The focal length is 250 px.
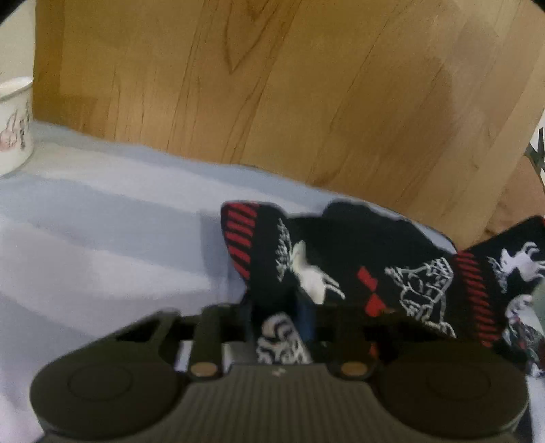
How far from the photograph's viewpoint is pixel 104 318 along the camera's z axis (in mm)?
119

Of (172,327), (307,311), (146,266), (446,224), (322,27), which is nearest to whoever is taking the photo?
(172,327)

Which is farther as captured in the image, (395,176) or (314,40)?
(395,176)

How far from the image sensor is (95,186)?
0.18 meters

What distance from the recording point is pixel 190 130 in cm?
26.8

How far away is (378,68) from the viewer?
0.733ft

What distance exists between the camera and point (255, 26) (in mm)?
191

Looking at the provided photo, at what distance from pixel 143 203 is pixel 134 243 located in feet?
0.14

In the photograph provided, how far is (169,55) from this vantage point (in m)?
0.20

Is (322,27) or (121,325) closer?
(121,325)

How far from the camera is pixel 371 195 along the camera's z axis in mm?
343

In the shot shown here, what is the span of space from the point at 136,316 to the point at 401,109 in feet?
1.09

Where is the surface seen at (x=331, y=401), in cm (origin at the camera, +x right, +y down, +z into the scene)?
(1.2, 3.7, 4.8)

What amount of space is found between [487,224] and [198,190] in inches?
20.06

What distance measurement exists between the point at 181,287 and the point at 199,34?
0.24 metres

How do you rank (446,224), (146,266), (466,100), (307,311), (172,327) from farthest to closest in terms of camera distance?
(446,224) → (466,100) → (146,266) → (307,311) → (172,327)

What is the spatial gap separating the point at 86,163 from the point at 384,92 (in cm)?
32.9

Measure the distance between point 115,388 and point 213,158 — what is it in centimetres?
28.7

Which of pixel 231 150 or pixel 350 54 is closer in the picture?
pixel 350 54

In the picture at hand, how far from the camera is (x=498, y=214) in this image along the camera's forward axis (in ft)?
1.21

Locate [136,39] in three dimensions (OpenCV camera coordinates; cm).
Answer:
(-15.4, -21.4, 18.1)

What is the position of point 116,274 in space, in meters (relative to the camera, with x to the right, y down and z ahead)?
(-0.106, 0.024, 0.141)

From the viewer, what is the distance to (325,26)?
0.19m
